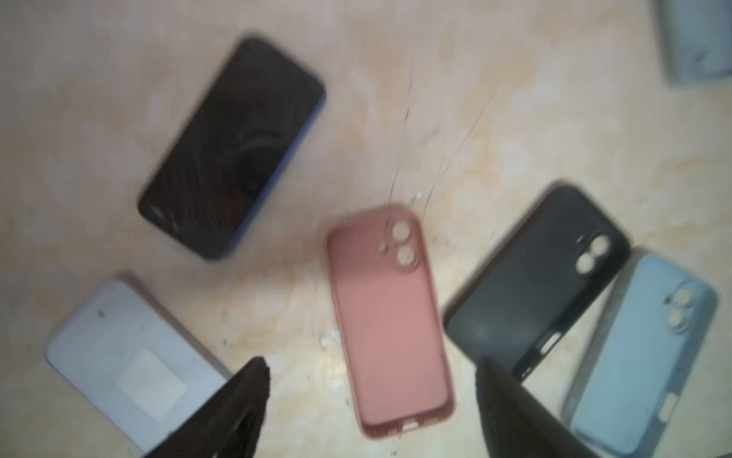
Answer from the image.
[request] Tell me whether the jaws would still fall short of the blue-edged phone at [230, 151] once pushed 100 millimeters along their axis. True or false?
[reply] True.
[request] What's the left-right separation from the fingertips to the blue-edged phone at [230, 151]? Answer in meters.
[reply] Left 0.098 meters.
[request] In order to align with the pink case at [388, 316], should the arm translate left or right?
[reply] Right.
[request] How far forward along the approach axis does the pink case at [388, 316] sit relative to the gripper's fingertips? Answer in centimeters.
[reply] 8.5 centimeters.
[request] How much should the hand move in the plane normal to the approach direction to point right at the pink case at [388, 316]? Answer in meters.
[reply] Right 0.015 meters, down 0.058 meters.
